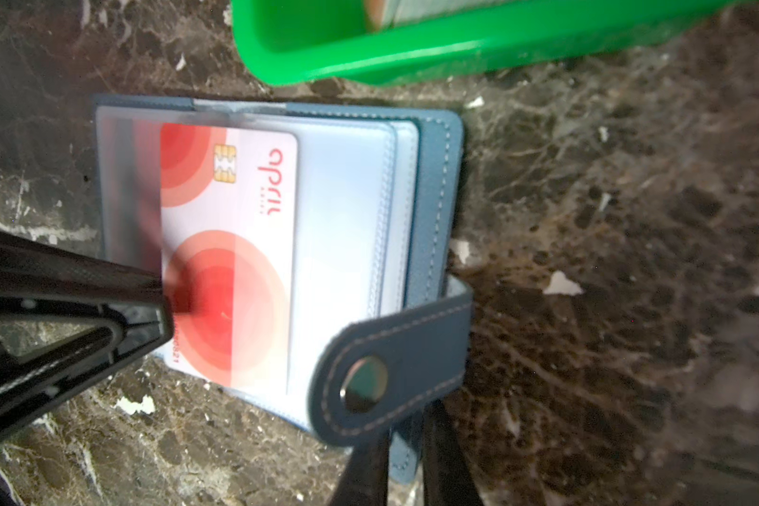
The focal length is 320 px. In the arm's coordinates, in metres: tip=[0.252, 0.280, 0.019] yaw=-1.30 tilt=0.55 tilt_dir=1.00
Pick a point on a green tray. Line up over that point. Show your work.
Green tray: at (345, 55)
Where the gripper would land: (413, 399)
Error right in the picture ≈ 0.004 m
Error up in the picture ≈ 0.082 m
Picture right, in the arm's axes = (cos(yaw), sin(yaw)) = (cos(-1.30), sin(-1.30)) = (0.267, -0.964)
Picture up, in the arm's axes = (-sin(yaw), cos(yaw)) = (0.964, 0.267)
Move = error right × picture right + error up × picture up = 0.004 × (0.267, -0.964) + 0.082 × (0.964, 0.267) = (0.080, 0.018) m
Goal = tip + move = (0.252, 0.280) + (0.080, 0.018) = (0.332, 0.298) m
Distance to move = √(0.080² + 0.018²) = 0.082 m
Lined up before the move (within 0.02 m)? 0.082 ≥ 0.02, so no
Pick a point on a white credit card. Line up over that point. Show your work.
White credit card: at (225, 244)
Where the gripper would land: (413, 399)
Error right in the picture ≈ -0.062 m
Error up in the picture ≈ 0.045 m
Picture right, in the arm's axes = (cos(yaw), sin(yaw)) = (cos(-1.30), sin(-1.30)) = (0.267, -0.964)
Picture up, in the arm's axes = (-sin(yaw), cos(yaw)) = (0.964, 0.267)
Move = error right × picture right + error up × picture up = -0.062 × (0.267, -0.964) + 0.045 × (0.964, 0.267) = (0.027, 0.072) m
Goal = tip + move = (0.252, 0.280) + (0.027, 0.072) = (0.279, 0.352) m
Distance to move = √(0.027² + 0.072²) = 0.077 m
Lined up before the move (within 0.02 m)? 0.077 ≥ 0.02, so no
